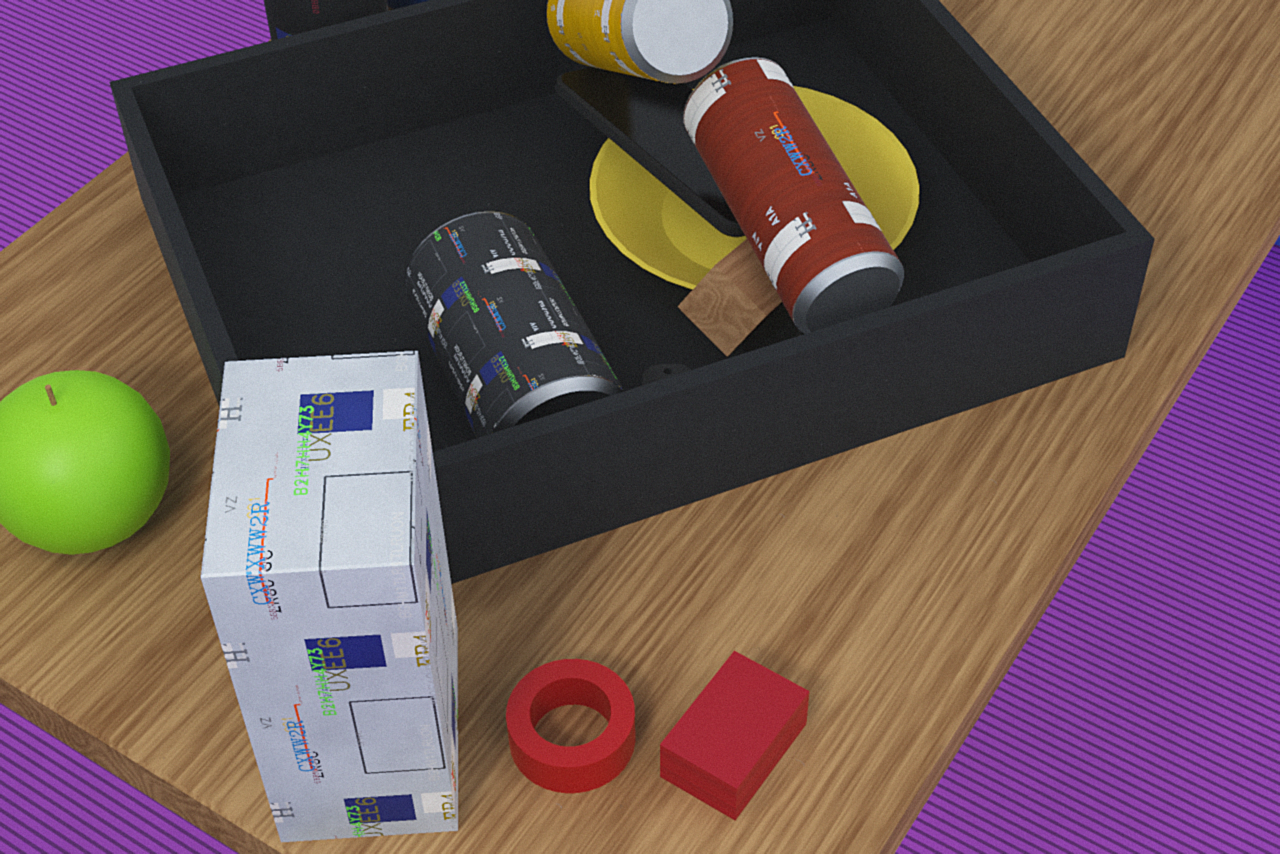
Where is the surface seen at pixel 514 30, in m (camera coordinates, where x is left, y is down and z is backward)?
(0.065, -0.206, -0.985)

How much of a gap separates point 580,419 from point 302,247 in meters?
0.245

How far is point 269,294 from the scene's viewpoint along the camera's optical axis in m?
0.923

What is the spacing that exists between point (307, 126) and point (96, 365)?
0.563 ft

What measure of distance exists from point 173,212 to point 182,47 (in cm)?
183.3

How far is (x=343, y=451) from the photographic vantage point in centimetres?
63.5

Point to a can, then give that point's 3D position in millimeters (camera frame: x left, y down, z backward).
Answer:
[791, 195], at (-66, -101, -826)

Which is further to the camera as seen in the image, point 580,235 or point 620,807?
point 580,235

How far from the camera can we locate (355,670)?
2.111ft

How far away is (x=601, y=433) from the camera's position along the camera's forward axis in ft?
2.547

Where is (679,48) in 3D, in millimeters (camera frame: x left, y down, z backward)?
(-18, -169, -847)

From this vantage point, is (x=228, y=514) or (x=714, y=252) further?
(x=714, y=252)

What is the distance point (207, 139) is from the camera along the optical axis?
0.956 metres

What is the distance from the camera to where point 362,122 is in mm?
987

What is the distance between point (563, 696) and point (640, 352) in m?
0.198

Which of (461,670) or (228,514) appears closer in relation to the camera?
(228,514)

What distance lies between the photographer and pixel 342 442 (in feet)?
2.091

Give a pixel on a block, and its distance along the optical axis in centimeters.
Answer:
(734, 734), 72.6 centimeters

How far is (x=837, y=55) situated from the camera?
1.045m
